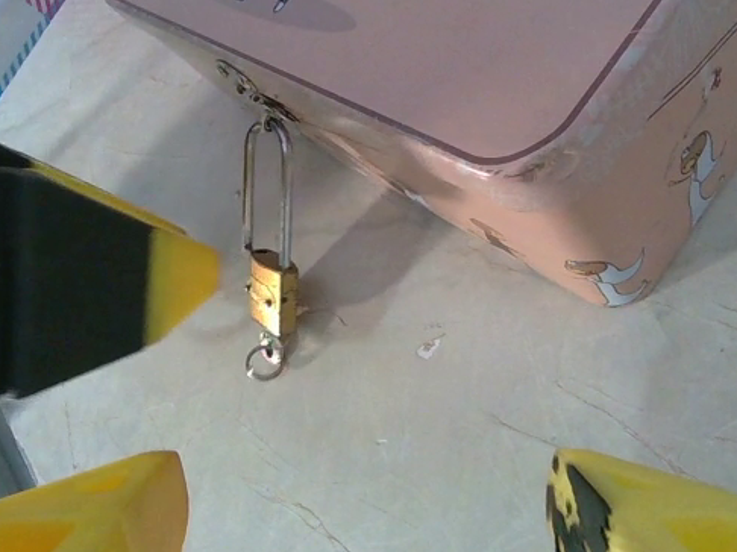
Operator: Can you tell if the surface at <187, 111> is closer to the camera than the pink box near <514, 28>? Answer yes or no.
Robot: no
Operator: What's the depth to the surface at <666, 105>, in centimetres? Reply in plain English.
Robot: The distance from the camera to the surface at <666, 105> is 12.2 cm.
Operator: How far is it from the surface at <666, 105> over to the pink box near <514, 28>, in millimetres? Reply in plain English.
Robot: The 3D distance between the surface at <666, 105> and the pink box near <514, 28> comes to 35 mm.
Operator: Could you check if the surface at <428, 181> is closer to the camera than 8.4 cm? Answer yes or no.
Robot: no
